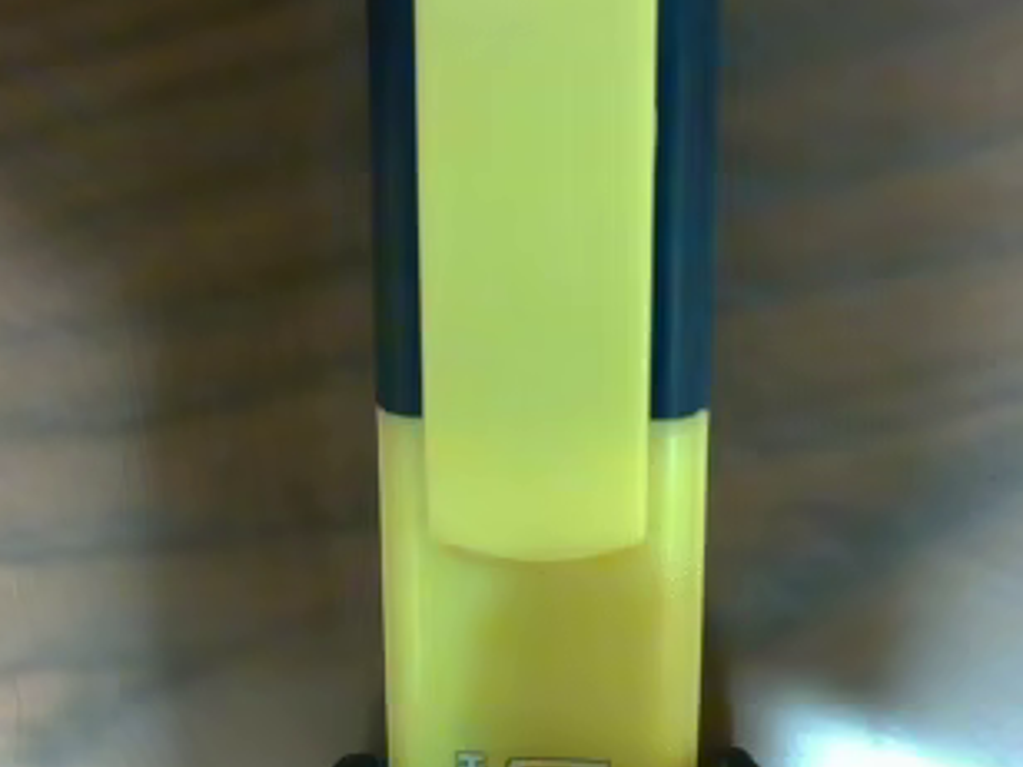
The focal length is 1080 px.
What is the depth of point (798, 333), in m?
0.088
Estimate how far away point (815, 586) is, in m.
0.093
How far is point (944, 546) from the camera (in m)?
0.092
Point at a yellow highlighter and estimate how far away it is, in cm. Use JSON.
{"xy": [539, 4], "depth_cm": 6.8}
